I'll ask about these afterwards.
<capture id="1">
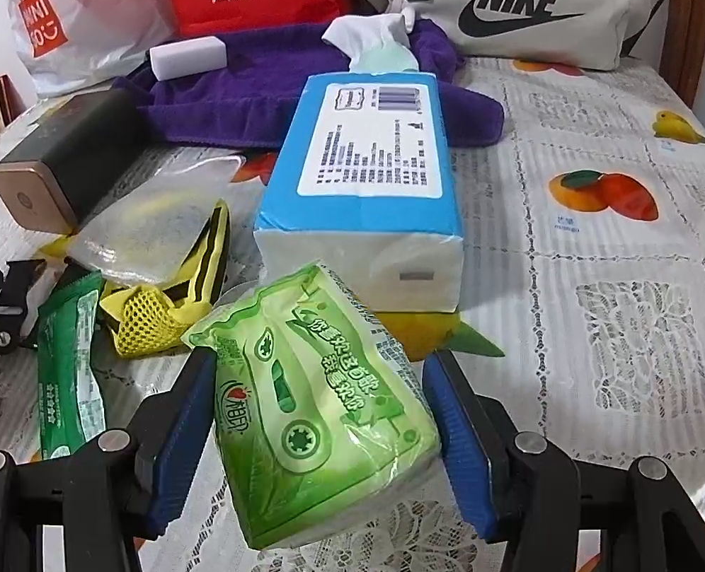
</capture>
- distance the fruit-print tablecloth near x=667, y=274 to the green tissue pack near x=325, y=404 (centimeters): 22
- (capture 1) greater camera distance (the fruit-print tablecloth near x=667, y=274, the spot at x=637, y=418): fruit-print tablecloth near x=667, y=274
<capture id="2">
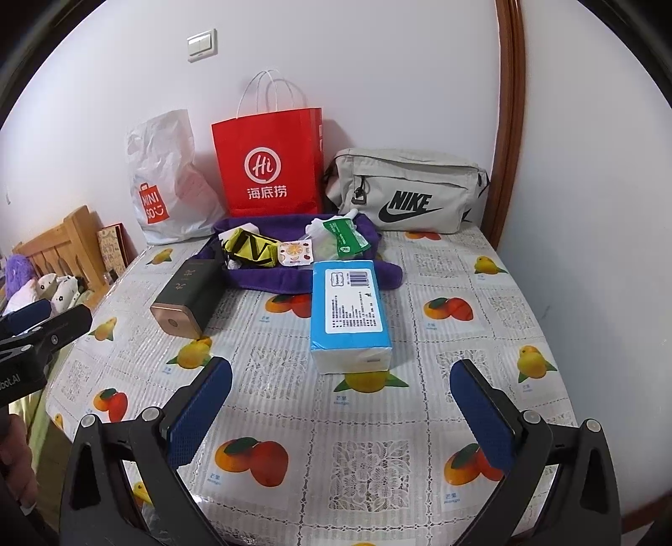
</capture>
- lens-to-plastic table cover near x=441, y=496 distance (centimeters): 18
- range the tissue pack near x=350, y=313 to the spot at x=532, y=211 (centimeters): 56
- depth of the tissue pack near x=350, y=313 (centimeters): 31
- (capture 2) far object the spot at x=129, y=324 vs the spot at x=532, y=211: spot at x=532, y=211
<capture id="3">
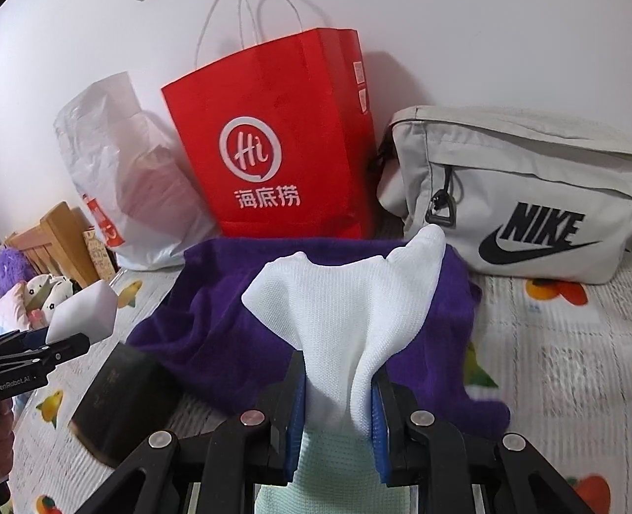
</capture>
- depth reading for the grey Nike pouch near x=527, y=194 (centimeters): 24
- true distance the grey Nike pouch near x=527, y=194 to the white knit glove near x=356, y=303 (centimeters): 24
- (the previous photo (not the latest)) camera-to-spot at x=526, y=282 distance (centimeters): 55
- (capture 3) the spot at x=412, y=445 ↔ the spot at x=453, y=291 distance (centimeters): 22
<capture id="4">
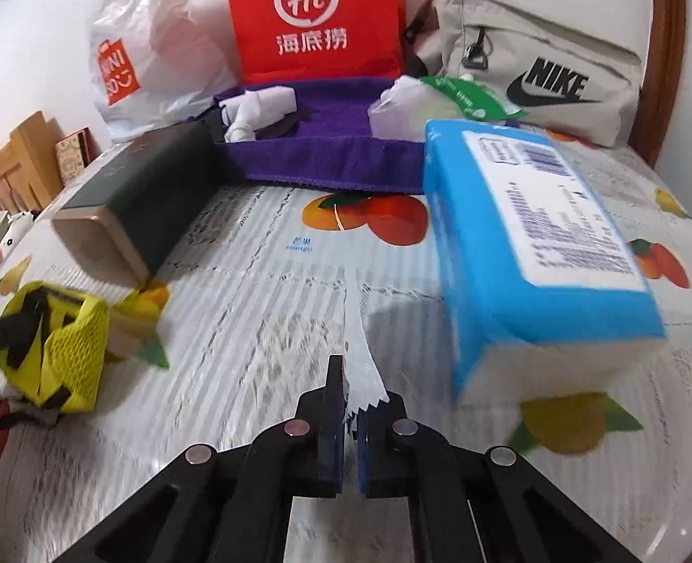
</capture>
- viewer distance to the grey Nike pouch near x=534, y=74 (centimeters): 28
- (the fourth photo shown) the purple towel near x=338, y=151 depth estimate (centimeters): 20
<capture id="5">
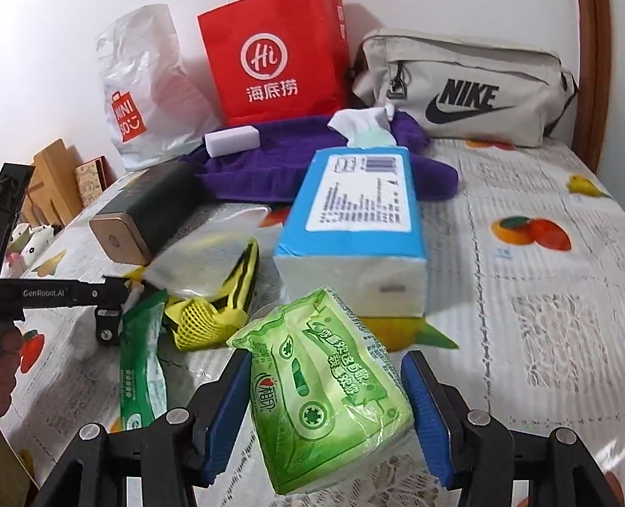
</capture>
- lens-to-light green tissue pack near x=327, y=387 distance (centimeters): 10
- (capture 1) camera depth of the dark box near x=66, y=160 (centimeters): 26
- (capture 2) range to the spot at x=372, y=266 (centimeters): 38
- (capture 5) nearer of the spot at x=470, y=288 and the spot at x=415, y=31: spot at x=470, y=288
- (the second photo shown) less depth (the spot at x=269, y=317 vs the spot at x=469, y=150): spot at x=269, y=317
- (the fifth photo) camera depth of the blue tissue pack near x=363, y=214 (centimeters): 20
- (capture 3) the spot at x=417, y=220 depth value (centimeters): 32
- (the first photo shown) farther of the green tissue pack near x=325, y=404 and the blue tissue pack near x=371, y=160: blue tissue pack
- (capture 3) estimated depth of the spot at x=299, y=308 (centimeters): 11
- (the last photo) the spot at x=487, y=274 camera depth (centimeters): 21
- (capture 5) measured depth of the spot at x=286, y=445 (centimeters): 9
